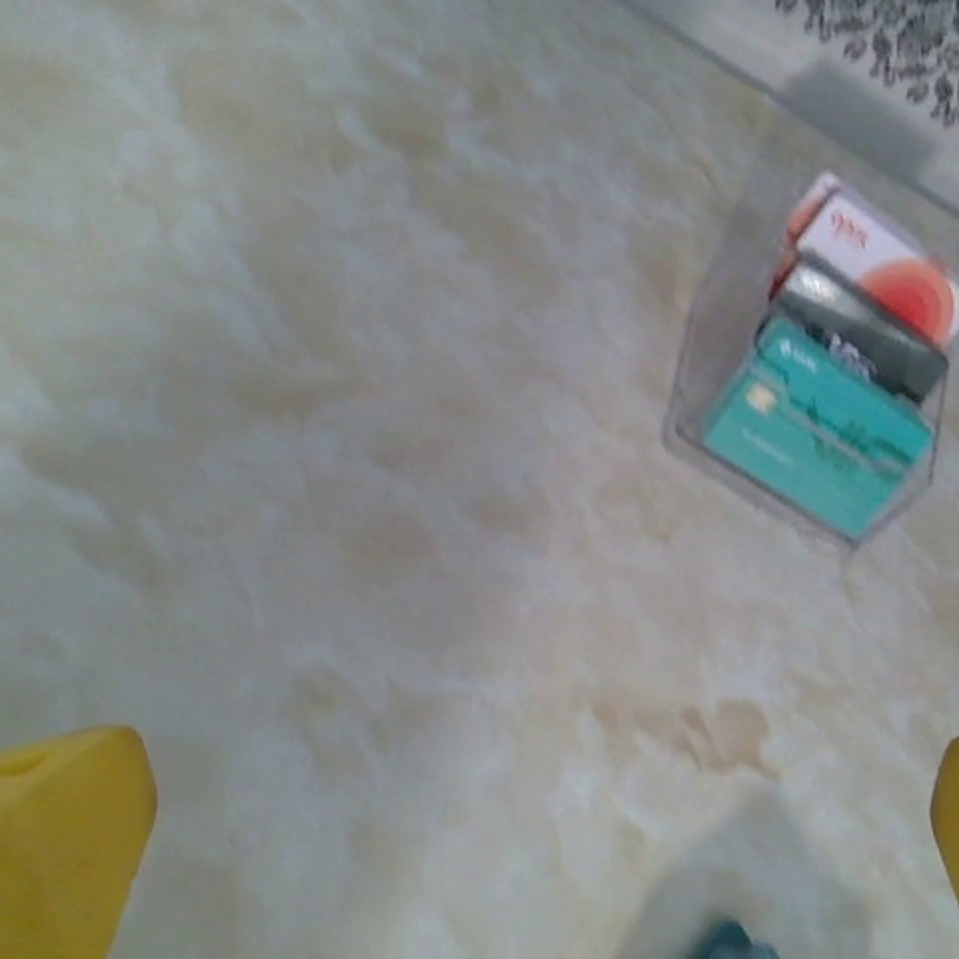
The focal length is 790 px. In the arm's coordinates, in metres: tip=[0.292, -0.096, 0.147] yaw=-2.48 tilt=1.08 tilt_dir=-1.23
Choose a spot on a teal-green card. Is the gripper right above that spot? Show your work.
Teal-green card: at (818, 434)
Spot straight below the gripper: (266, 860)
Gap right in the picture ≈ 0.186 m
Gap up in the picture ≈ 0.168 m
Picture right, in the arm's axes = (cos(yaw), sin(yaw)) = (cos(-2.48), sin(-2.48)) = (-0.789, -0.614)
Picture up, in the arm's axes = (-sin(yaw), cos(yaw)) = (0.614, -0.789)
Move = gap right · picture right + gap up · picture up = 0.186 · (-0.789, -0.614) + 0.168 · (0.614, -0.789) = (-0.044, -0.247) m
Goal = tip + move = (0.292, -0.096) + (-0.044, -0.247) = (0.248, -0.343) m
Length of the move = √((-0.044)² + (-0.247)²) = 0.251 m
Lined up (within 0.02 m)? 0.251 ≥ 0.02, so no
